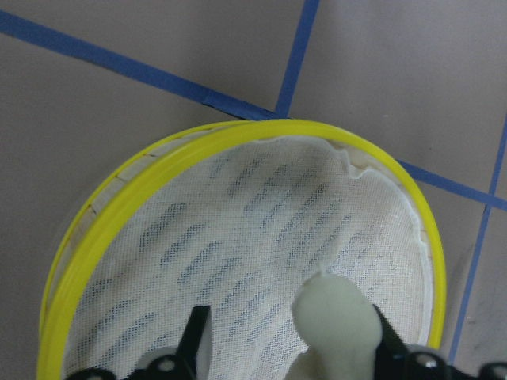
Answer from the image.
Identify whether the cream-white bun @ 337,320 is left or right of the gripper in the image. Looks like right.
